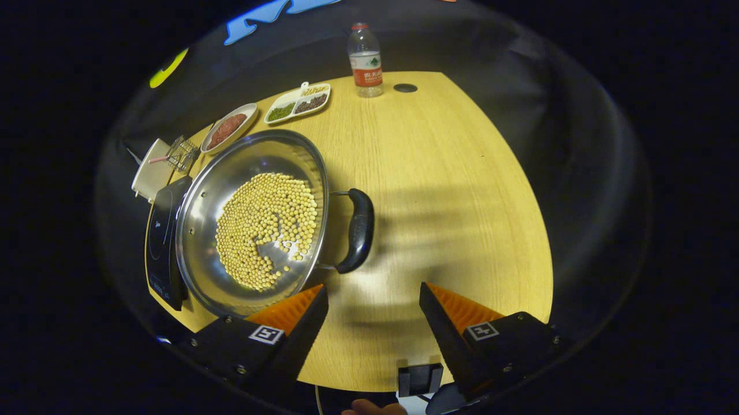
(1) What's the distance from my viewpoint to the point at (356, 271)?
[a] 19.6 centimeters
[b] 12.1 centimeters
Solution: a
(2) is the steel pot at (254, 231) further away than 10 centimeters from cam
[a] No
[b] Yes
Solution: b
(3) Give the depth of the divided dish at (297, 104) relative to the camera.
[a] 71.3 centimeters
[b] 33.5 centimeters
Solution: b
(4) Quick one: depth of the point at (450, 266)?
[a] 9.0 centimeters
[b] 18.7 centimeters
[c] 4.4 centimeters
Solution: b
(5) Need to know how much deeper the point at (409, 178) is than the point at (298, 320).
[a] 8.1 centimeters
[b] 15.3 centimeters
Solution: b
